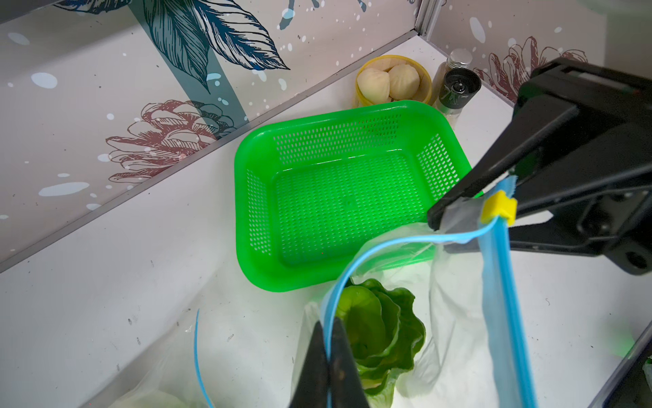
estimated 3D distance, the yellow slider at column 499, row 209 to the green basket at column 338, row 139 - 14.5 inches
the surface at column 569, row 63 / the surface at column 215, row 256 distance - 18.8 inches
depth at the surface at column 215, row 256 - 16.5 inches
